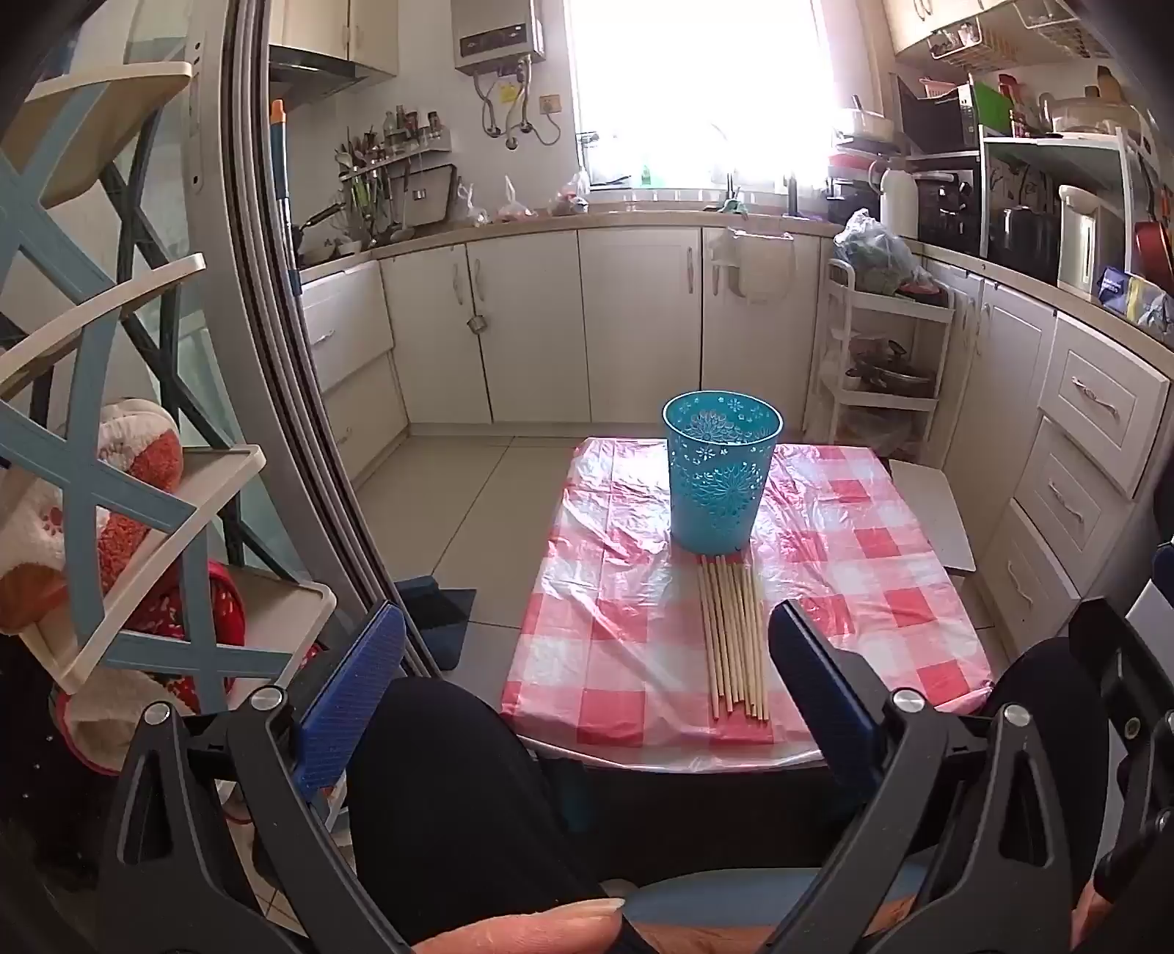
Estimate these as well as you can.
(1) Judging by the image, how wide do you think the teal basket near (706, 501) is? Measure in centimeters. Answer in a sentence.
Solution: The physical width of the teal basket near (706, 501) comes out to 10.8 cm.
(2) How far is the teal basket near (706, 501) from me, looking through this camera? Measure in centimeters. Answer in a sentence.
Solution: The teal basket near (706, 501) sits 47.3 cm from the camera.
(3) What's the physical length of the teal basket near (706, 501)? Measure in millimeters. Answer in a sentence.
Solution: The overall length of the teal basket near (706, 501) works out to 194 mm.
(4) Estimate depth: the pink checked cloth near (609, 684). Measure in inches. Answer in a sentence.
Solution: Looking through the camera, the pink checked cloth near (609, 684) is about 15.0 in away.
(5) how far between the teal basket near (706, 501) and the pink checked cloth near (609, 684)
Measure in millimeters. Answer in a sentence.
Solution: As the crow flies, the teal basket near (706, 501) to the pink checked cloth near (609, 684) is 215 mm.
